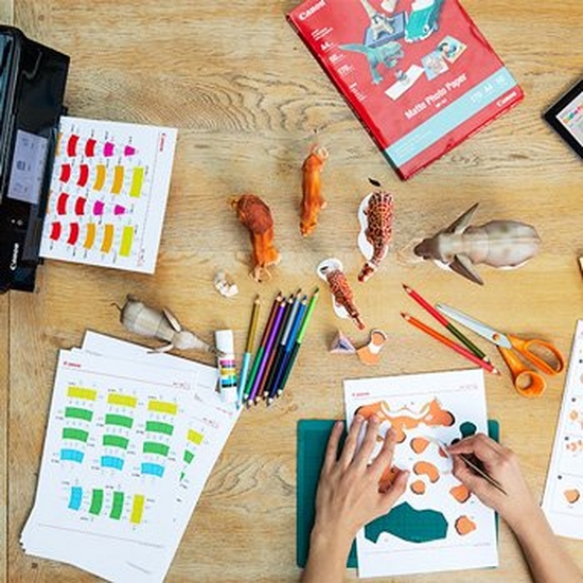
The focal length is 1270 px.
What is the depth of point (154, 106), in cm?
189.6
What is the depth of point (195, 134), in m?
1.896
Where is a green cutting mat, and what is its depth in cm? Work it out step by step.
Pixel: (311, 476)
Edges: (296, 506), (491, 419)
Size in the image = √((491 - 296)² + (506 - 419)²) = 214 px
Actual size ≈ 32.0 cm
Distance from the camera = focal length · actual size / size in the image = 1270 · 32.0 / 214 = 189.9 cm
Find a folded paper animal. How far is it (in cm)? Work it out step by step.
Pixel: (480, 245)
Edges: (413, 249), (540, 241)
Size in the image = √((540 - 413)² + (249 - 241)²) = 127 px
Actual size ≈ 17.7 cm
Distance from the camera = focal length · actual size / size in the image = 1270 · 17.7 / 127 = 177.0 cm
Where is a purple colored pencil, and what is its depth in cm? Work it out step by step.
Pixel: (267, 349)
Edges: (250, 401), (284, 298)
Size in the image = √((284 - 250)² + (401 - 298)²) = 108 px
Actual size ≈ 16.1 cm
Distance from the camera = focal length · actual size / size in the image = 1270 · 16.1 / 108 = 189.3 cm
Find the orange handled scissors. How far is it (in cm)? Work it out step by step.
Pixel: (510, 350)
Edges: (437, 304), (552, 374)
Size in the image = √((552 - 437)² + (374 - 304)²) = 135 px
Actual size ≈ 20.0 cm
Distance from the camera = focal length · actual size / size in the image = 1270 · 20.0 / 135 = 188.1 cm
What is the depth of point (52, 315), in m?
1.906
